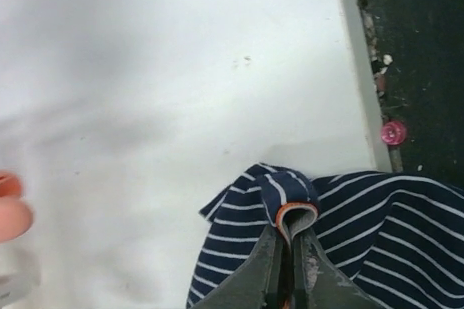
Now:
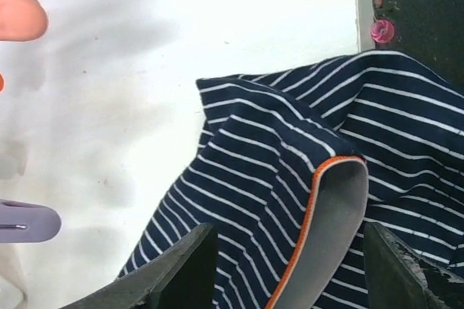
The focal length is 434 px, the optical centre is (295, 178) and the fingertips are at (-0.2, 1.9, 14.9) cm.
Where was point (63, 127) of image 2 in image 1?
[69, 230]
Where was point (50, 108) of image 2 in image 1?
[48, 210]
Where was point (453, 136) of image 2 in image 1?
out of view
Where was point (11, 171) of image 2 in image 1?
[27, 286]
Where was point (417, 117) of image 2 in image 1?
[461, 259]
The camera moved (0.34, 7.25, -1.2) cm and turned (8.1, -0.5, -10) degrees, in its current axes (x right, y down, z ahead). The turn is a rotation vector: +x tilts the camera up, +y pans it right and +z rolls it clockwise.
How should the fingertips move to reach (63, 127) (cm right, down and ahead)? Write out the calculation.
Match in image 1: (69, 230)
Lens distortion: small
With the camera's turn undone = (69, 230) rotated by (-8.1, 0.5, 10) degrees = (58, 252)
Disparity in y = 252 - 127 = 125 px
Pixels from centre = 252 - 178 = 74 px
Depth = (focal length * move down - pixels from centre * move ahead) / disparity = (434 * 7.25 - 74 * (-1.2)) / 125 = (3146.5 - (-88.8)) / 125 = 3235.3 / 125 = 25.9 cm
Right of the camera: about -14.0 cm
Down from the camera: about -3.1 cm
From the fingertips = (right, down, depth) - fingertips = (-14.0, -3.1, 25.9) - (-0.2, 1.9, 14.9) = (-13.8, -5.0, 11.0) cm
Between the fingers? no
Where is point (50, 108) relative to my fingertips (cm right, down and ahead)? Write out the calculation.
Match in image 1: (48, 210)
Lens distortion: small
With the camera's turn undone = (48, 210) rotated by (-8.1, 0.5, 10) degrees = (43, 228)
Disparity in y = 228 - 108 = 120 px
Pixels from centre = 228 - 178 = 50 px
Depth = (focal length * move down - pixels from centre * move ahead) / disparity = (434 * 7.25 - 50 * (-1.2)) / 120 = (3146.5 - (-60)) / 120 = 3206.5 / 120 = 26.7 cm
Right of the camera: about -15.2 cm
Down from the camera: about -4.4 cm
From the fingertips = (right, down, depth) - fingertips = (-15.2, -4.4, 26.7) - (-0.2, 1.9, 14.9) = (-15.0, -6.3, 11.8) cm
Between the fingers? no
